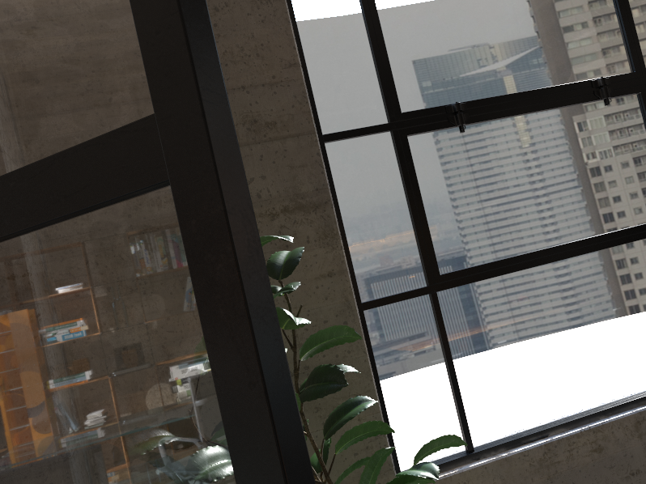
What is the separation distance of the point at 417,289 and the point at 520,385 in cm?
55

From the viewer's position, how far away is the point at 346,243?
257 centimetres

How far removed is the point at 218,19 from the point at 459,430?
1705 millimetres

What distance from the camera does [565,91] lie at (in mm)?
2852

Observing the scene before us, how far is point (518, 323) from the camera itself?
2728mm

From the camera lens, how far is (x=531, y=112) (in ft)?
9.24

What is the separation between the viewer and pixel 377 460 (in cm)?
195

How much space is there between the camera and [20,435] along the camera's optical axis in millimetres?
647

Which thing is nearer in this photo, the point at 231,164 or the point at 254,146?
the point at 231,164

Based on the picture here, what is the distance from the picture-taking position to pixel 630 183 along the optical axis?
2.90 meters

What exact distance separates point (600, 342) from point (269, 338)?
2579mm

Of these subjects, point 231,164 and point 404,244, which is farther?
point 404,244

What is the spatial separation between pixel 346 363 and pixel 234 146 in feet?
6.66

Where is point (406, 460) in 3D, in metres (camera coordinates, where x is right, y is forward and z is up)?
(0.30, 2.58, -0.78)

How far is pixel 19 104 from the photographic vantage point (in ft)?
2.01

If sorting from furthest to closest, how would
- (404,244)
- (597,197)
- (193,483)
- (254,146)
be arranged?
1. (597,197)
2. (404,244)
3. (254,146)
4. (193,483)

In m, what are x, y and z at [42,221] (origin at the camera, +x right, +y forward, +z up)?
(-0.23, 0.60, 0.02)

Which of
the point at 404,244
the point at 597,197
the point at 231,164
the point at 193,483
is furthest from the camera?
the point at 597,197

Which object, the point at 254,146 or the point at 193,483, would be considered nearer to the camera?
the point at 193,483

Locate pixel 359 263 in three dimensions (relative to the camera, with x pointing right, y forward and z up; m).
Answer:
(0.13, 2.60, -0.08)

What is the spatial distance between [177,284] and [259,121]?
2001mm

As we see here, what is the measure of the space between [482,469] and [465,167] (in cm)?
111

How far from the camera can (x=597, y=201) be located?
2.85 meters
